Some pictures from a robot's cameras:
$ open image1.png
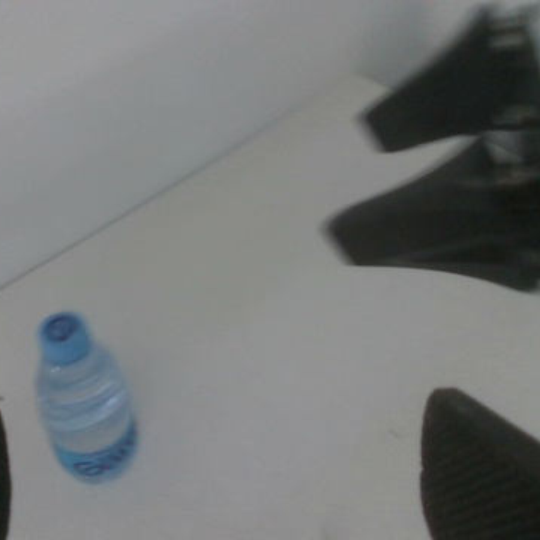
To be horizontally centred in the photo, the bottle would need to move right.
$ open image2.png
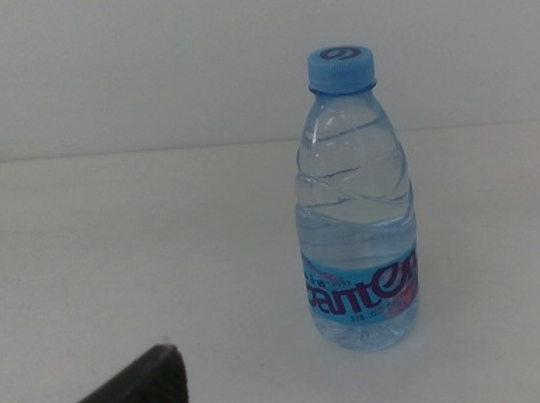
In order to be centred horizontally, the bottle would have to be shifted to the left.
